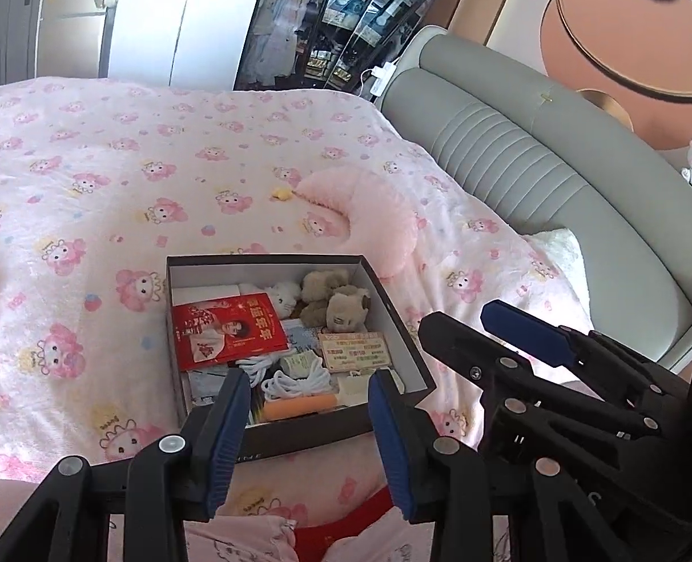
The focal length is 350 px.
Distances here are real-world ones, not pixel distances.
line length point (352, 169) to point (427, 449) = 29.5 in
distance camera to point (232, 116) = 40.2 in
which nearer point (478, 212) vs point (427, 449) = Point (427, 449)
